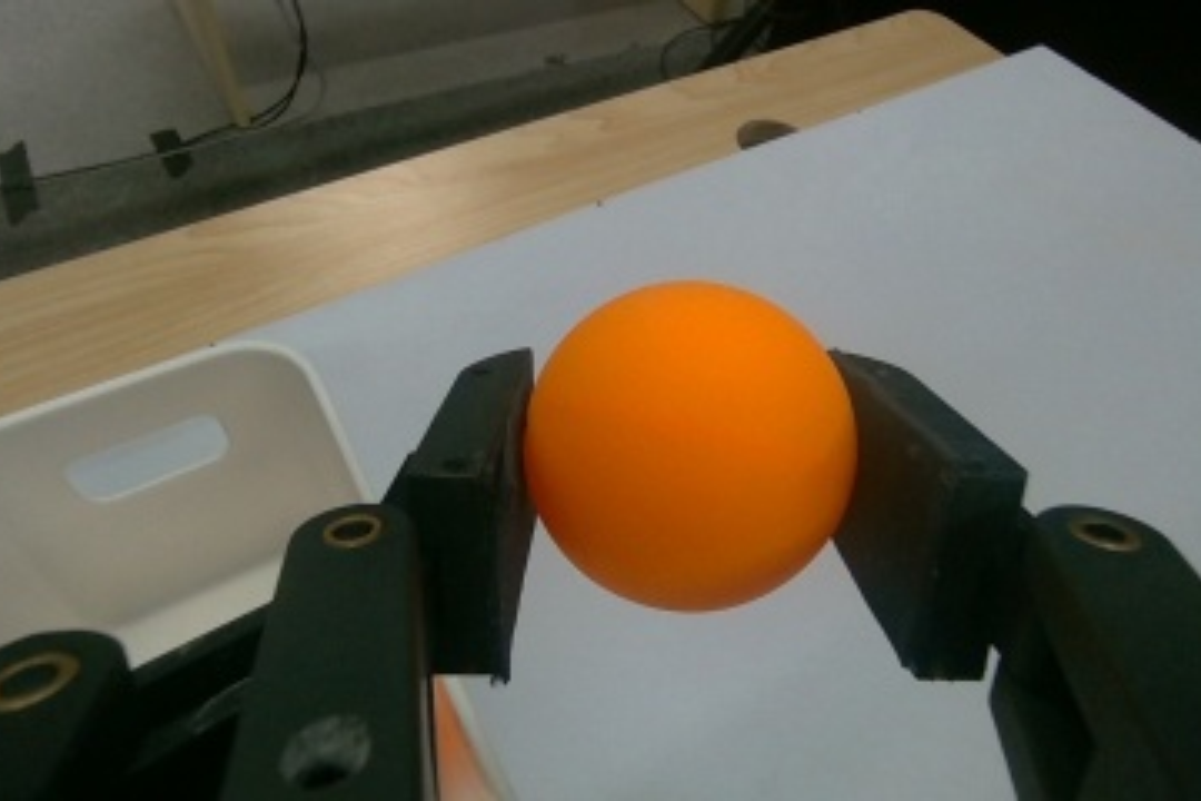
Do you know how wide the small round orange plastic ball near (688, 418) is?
0.040 m

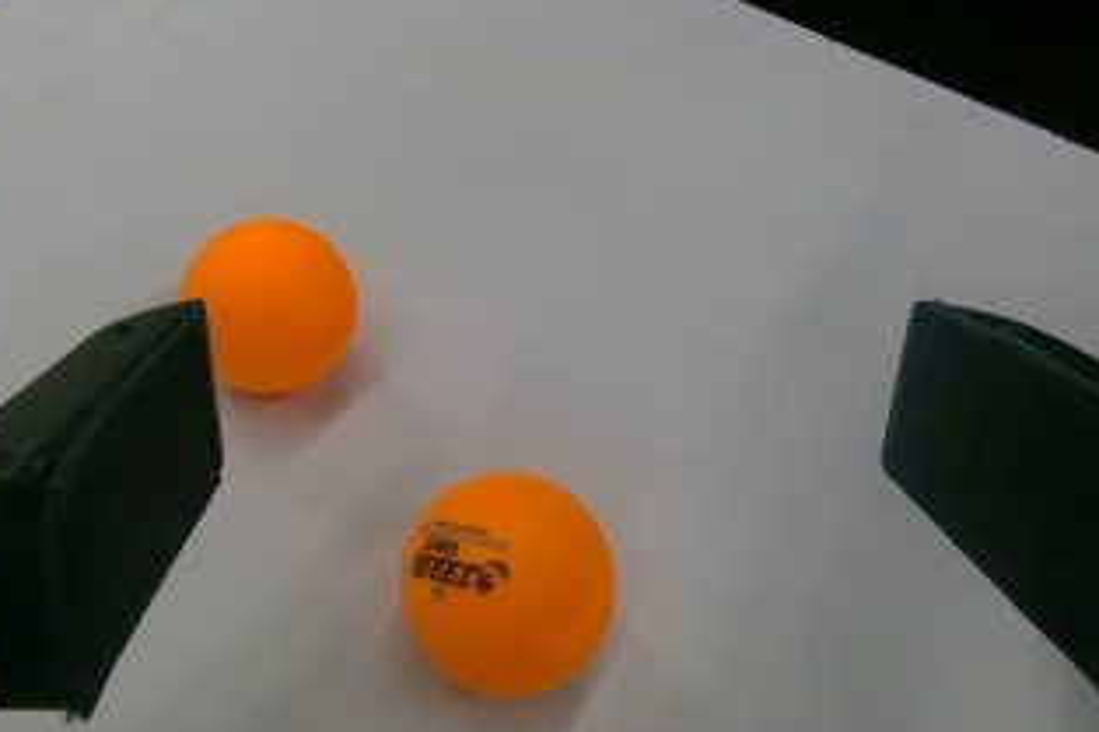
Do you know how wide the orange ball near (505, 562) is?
0.038 m

